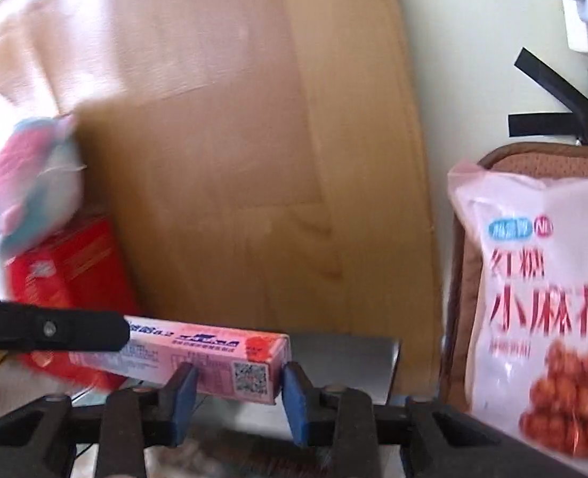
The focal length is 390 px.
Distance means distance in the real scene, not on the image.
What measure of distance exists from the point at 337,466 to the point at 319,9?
1.002 ft

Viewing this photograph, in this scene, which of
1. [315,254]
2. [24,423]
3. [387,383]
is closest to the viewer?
[24,423]

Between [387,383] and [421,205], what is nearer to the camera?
[387,383]

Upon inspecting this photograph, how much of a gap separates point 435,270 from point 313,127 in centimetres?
16.3

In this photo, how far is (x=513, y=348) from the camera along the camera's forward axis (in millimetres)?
237

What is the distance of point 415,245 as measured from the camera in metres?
0.33

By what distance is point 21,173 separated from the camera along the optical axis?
327mm

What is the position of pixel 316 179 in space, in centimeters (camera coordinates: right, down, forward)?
(2.0, -5.0, 33.1)

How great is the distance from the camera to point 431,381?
14.56 inches

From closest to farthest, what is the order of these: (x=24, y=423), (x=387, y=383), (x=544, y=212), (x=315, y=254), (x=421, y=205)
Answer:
1. (x=24, y=423)
2. (x=544, y=212)
3. (x=387, y=383)
4. (x=421, y=205)
5. (x=315, y=254)

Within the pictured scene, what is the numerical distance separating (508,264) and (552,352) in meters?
0.07

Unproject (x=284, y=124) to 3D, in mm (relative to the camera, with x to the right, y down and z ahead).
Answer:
(-6, -94, 320)

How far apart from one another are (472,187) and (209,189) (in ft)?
0.78

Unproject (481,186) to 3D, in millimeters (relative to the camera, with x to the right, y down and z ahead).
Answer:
(143, -41, 276)

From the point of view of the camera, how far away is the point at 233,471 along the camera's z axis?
10.55 inches

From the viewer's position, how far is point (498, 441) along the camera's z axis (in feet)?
0.21

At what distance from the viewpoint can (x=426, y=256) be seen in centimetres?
33.7

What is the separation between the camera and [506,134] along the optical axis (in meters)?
0.28

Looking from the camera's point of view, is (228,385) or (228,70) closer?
(228,385)

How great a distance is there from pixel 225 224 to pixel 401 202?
6.78 inches

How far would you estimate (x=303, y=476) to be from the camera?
0.795 ft

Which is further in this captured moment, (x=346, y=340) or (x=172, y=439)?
(x=346, y=340)
